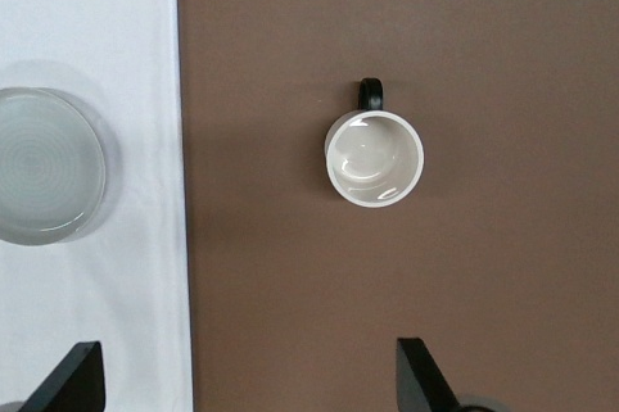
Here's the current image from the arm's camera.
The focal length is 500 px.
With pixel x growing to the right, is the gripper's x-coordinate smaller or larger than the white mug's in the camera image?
smaller
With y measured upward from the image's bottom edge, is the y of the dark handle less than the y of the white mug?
no
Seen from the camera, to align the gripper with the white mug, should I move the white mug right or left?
left
